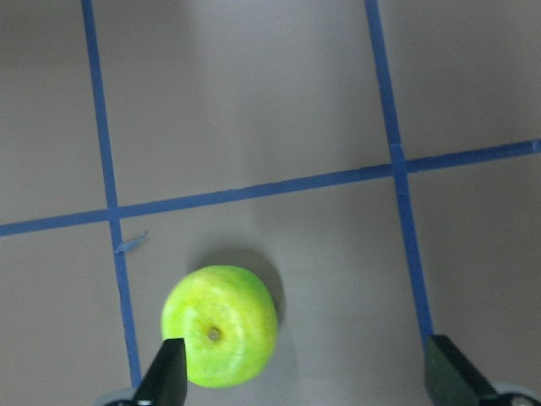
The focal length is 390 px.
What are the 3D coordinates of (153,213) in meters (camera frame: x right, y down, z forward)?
(-0.100, 0.008, 0.330)

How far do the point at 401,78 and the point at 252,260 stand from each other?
186mm

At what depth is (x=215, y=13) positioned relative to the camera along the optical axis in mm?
328

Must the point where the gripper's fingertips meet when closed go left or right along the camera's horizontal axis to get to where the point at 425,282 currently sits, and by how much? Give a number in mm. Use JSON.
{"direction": "right", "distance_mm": 104}

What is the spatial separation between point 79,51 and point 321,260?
0.276m

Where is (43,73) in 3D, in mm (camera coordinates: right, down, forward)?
(-204, -117, 348)

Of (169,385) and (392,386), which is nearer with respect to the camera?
(169,385)

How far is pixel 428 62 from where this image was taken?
303 millimetres

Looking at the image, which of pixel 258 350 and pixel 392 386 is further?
pixel 392 386

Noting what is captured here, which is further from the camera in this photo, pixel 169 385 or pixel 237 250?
pixel 237 250

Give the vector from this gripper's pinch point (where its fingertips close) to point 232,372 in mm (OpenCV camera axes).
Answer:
(-39, 54, 101)

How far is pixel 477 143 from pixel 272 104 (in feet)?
0.525

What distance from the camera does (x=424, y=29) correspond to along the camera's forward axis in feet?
0.996

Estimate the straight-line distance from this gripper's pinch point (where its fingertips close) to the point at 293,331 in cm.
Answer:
15.8

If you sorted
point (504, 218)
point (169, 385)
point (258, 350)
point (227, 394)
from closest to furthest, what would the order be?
1. point (169, 385)
2. point (258, 350)
3. point (504, 218)
4. point (227, 394)

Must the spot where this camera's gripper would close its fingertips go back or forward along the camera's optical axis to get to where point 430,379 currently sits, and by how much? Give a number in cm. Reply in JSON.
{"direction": "back", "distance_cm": 2.0}

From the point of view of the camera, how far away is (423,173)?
301mm

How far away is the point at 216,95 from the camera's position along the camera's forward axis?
1.068 feet

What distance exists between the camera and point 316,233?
31.1 cm

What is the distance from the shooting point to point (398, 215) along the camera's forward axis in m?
0.302

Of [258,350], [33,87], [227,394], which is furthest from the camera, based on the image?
[33,87]

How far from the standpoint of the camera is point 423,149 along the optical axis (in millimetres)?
301

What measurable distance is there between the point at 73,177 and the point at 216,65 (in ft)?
0.515

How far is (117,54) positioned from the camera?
1.112ft

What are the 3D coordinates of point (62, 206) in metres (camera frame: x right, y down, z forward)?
(-0.184, 0.002, 0.342)

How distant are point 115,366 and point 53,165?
0.597 feet

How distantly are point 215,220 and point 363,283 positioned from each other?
5.08 inches
